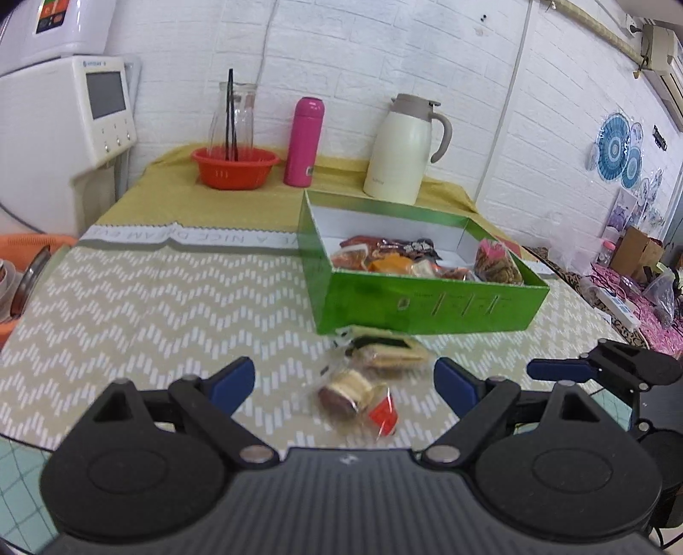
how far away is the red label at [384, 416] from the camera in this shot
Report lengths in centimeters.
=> 20.5
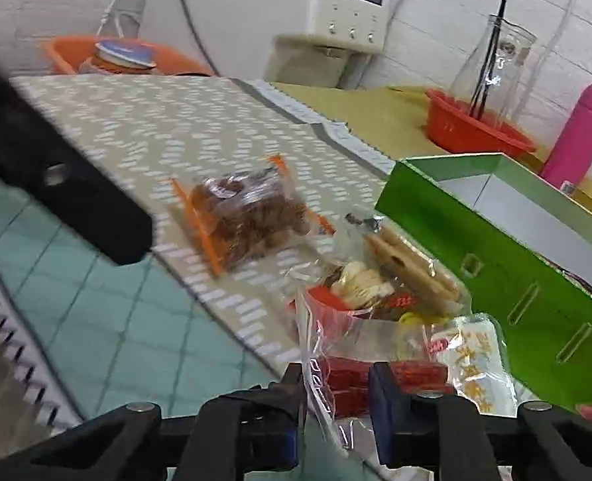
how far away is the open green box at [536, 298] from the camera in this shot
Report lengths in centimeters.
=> 24.8
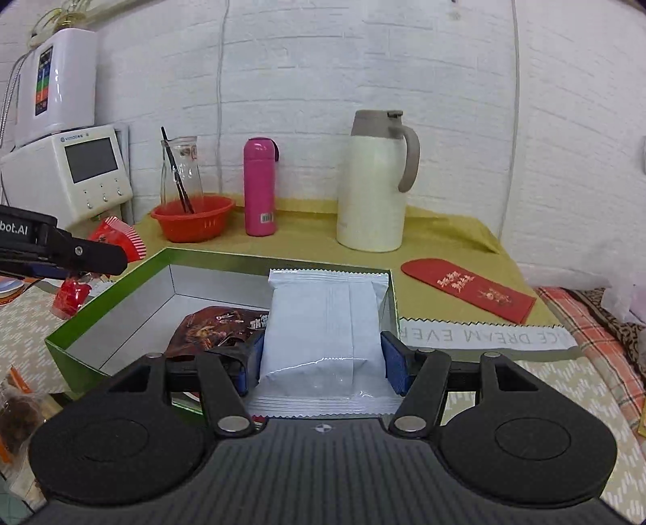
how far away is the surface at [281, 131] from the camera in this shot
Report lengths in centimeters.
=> 61.0
